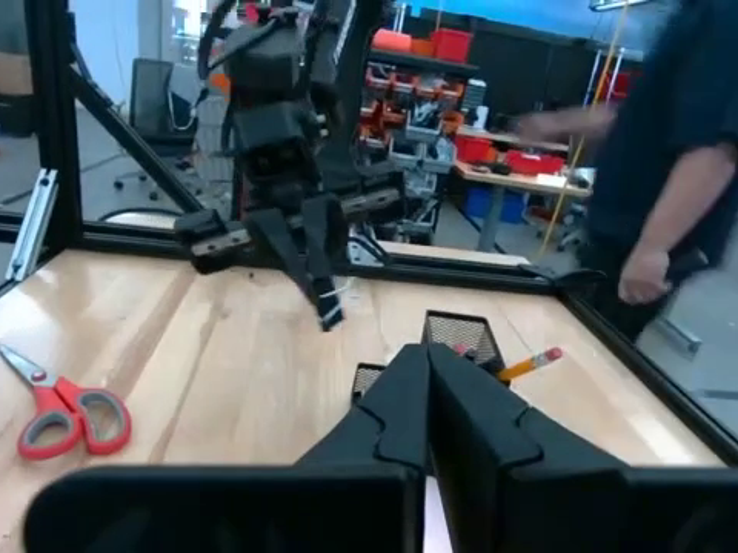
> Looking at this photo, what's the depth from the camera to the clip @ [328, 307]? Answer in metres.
About 0.356 metres.
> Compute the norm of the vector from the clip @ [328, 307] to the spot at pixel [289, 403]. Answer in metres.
About 0.130 metres.
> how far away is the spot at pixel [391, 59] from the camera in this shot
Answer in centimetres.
About 206.1 centimetres.
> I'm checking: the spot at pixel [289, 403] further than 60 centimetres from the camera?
No.
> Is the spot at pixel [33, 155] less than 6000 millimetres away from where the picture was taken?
Yes.
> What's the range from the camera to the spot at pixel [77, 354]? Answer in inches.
About 18.1 inches.
